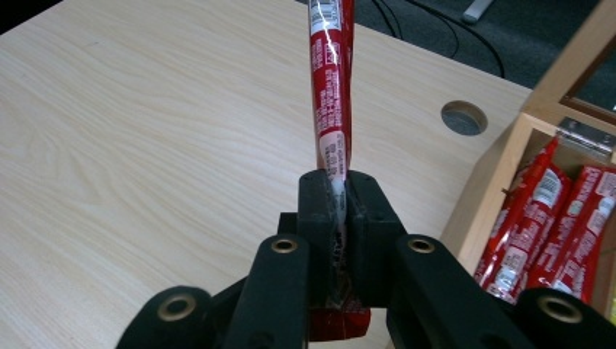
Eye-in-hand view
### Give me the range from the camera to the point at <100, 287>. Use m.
~0.250 m

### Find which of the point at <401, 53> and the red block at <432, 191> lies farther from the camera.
not in frame

